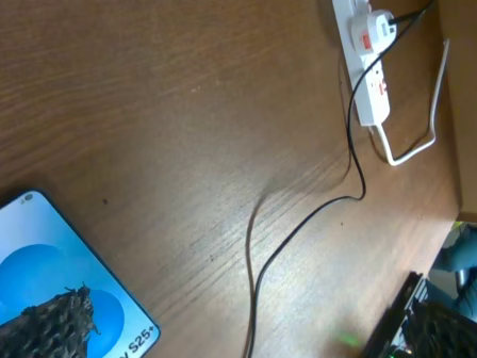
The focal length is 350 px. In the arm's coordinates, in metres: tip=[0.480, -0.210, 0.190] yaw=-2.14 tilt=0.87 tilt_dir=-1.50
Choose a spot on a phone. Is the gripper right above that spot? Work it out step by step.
Phone: at (19, 259)
Spot straight below the gripper: (62, 242)
Error right in the image: about -0.024 m
Error up in the image: about -0.008 m
Image right, in the arm's axes = (cos(yaw), sin(yaw)) = (cos(-2.14), sin(-2.14)) = (-0.539, -0.842)
Image up, in the arm's axes = (-sin(yaw), cos(yaw)) = (0.842, -0.539)
Move = error right * image right + error up * image up = -0.024 * (-0.539, -0.842) + (-0.008) * (0.842, -0.539) = (0.006, 0.025) m
Goal = tip + move = (0.480, -0.210) + (0.006, 0.025) = (0.486, -0.185) m
Distance to move = sqrt(0.006^2 + 0.025^2) = 0.026 m
Lined up (within 0.02 m)? 0.026 >= 0.02, so no
